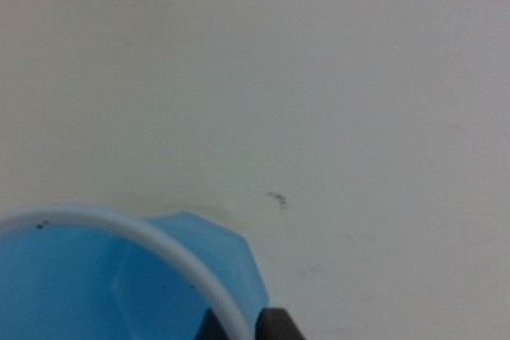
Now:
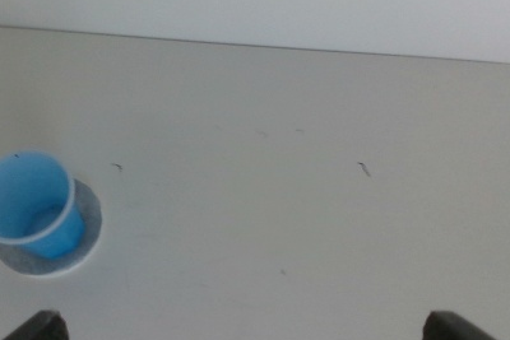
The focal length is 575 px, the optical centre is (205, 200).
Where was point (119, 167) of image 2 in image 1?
[275, 193]
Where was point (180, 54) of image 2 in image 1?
out of view
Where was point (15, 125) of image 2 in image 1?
[101, 113]
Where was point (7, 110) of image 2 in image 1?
[85, 84]
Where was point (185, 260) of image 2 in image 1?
out of view
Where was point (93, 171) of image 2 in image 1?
[232, 199]
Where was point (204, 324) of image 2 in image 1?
out of view
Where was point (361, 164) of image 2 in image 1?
out of view
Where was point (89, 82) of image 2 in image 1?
[217, 27]
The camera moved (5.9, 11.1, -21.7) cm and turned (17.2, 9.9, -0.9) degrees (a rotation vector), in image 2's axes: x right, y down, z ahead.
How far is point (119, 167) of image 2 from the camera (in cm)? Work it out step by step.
In image 1: (275, 193)
Lens distortion: small
Corrected for the turn = (275, 193) rotated by (-17.2, -9.9, 0.9) degrees = (174, 371)
Shift in y = 371 - 167 = 204 px
Pixels from centre = 371 - 200 = 171 px
Depth = (focal length × move down - pixels from centre × move ahead) / shift = (575 × 11.1 - 171 × (-21.7)) / 204 = (6382.5 - (-3710.7)) / 204 = 10093.2 / 204 = 49.5 cm
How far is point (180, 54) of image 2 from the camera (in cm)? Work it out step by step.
In image 1: out of view, so can't triangulate
Estimated depth ≈ 54.0 cm
